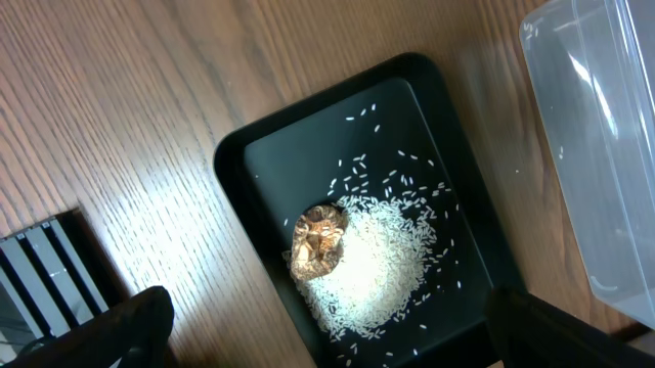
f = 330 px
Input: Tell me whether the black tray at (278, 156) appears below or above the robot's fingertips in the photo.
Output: Above
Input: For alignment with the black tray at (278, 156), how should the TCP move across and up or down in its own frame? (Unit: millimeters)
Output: Left: 43 millimeters, down: 32 millimeters
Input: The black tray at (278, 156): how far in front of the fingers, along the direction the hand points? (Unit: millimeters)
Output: 195 millimeters
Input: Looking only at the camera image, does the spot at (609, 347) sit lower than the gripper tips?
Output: Yes
